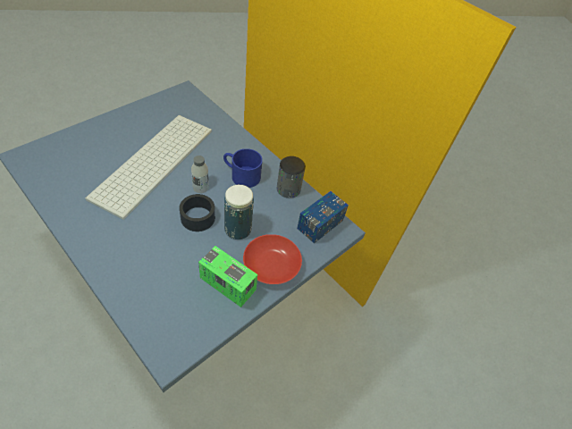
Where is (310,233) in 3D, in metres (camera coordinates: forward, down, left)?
(1.188, 0.053, -0.067)

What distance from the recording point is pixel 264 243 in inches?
45.92

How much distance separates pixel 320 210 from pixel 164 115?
2.173ft

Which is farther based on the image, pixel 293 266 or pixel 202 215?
pixel 202 215

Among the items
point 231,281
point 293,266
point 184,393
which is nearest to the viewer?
point 231,281

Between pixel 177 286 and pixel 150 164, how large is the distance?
424 mm

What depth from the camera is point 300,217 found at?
1.182 metres

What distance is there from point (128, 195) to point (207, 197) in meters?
0.227

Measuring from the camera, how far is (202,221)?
1.154m

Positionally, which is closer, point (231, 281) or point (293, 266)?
point (231, 281)

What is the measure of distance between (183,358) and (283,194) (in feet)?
1.781

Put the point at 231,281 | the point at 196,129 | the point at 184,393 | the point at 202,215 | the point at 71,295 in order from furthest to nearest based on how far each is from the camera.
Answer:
the point at 71,295
the point at 184,393
the point at 196,129
the point at 202,215
the point at 231,281

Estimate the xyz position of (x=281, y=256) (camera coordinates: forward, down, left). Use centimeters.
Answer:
(116.0, 11.1, 1.3)

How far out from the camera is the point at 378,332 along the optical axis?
1.946 m

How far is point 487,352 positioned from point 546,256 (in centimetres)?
73.5

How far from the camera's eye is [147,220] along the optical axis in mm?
1191

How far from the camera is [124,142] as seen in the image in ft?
4.484

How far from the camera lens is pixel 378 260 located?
1746mm

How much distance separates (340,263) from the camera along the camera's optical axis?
197.0cm

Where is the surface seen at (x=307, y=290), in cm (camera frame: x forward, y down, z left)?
(203.8, 36.0, -10.3)

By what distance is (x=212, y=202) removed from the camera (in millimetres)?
1193

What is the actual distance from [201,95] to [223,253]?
29.02 inches

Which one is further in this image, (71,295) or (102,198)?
(71,295)
